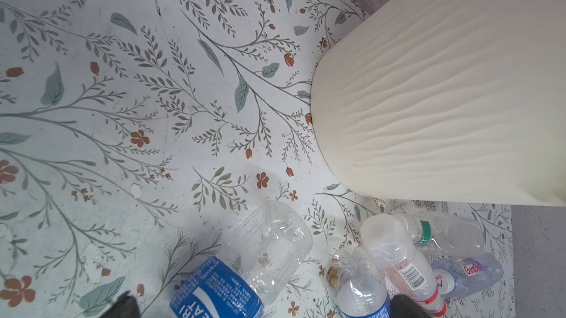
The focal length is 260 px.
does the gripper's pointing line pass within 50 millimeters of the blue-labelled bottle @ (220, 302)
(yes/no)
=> no
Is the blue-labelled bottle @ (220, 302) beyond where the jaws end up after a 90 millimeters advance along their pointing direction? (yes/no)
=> no
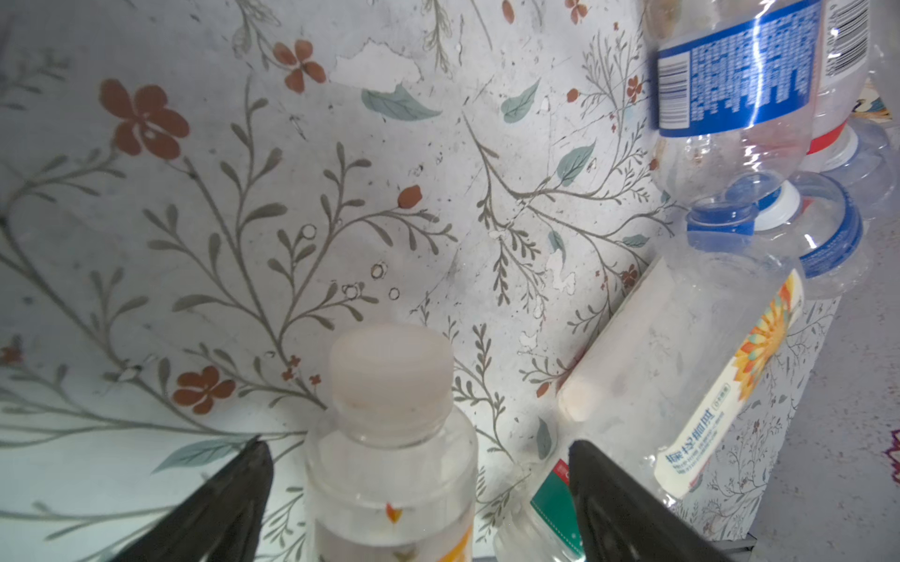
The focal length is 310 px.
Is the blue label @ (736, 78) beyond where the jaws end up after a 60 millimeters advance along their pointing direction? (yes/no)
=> yes
